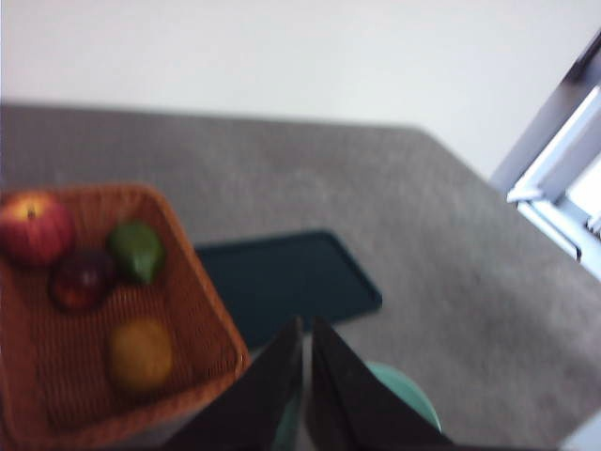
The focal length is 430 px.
Prompt: Planning a pinch grasp on the golden oval fruit near <138, 353>: how wide is it, in mm? Roughly is fine. Just the number.
Response: 53

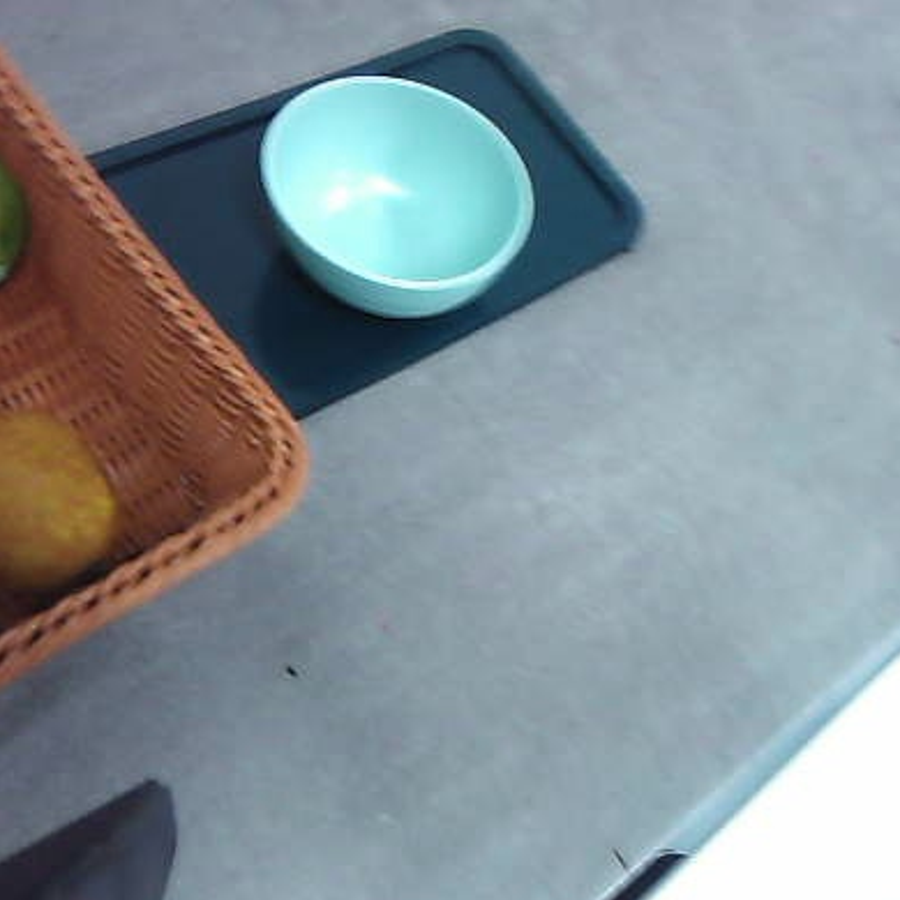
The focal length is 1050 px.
Prompt: Planning a pinch grasp on the empty teal bowl near <398, 192>: how wide is it, in mm? Roughly is fine. Just the number.
Response: 122

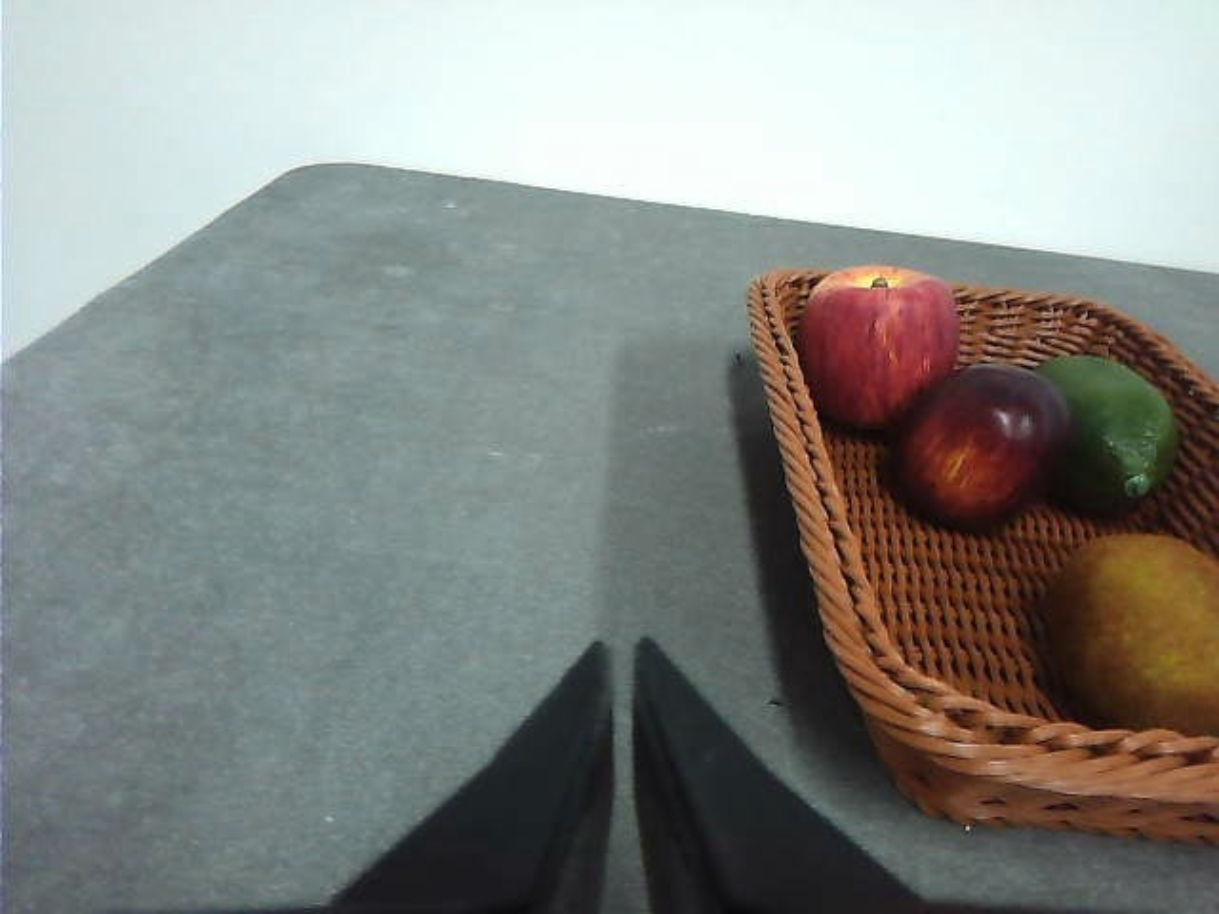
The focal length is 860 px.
Prompt: Planning a pinch grasp on the dark red-purple fruit near <976, 444>: how wide is it, in mm? Roughly is fine. Just the number.
Response: 67

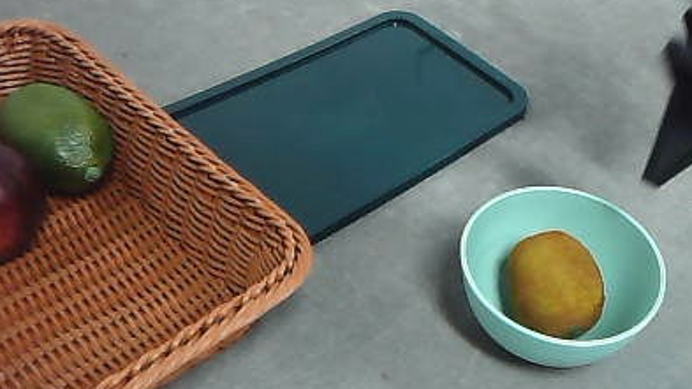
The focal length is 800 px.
Prompt: Planning a pinch grasp on the orange-brown fruit near <555, 282>: how wide is it, in mm? Roughly is fine. Just the number.
Response: 56

